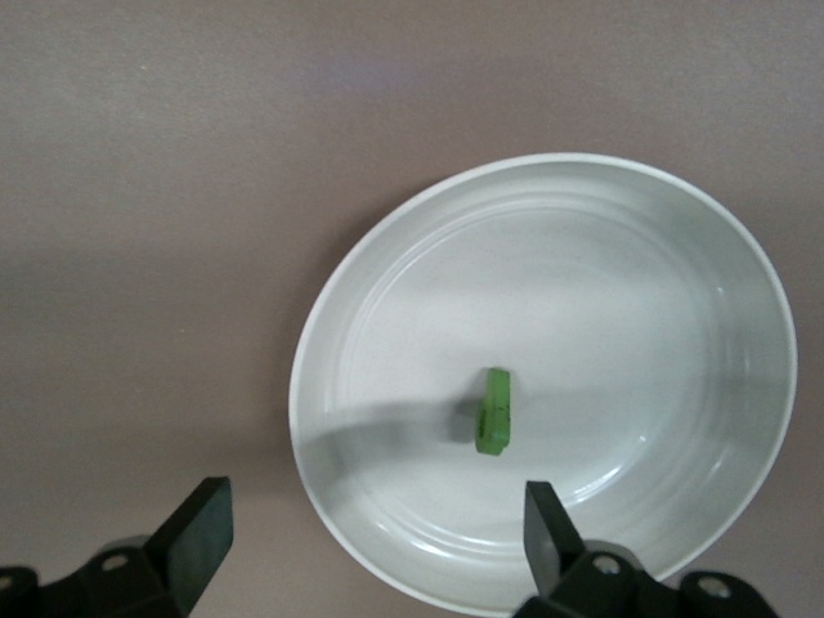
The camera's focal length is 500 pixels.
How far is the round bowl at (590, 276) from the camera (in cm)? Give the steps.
Physical size ≈ 19.4 cm
Edges: (292, 439), (790, 318)
Size in the image = sqrt((790 - 292)^2 + (439 - 318)^2) = 512 px
Depth = focal length * physical size / size in the image = 500 * 19.4 / 512 = 18.9 cm
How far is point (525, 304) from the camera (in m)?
0.202
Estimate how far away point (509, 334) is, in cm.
20.5
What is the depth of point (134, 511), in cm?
22.5
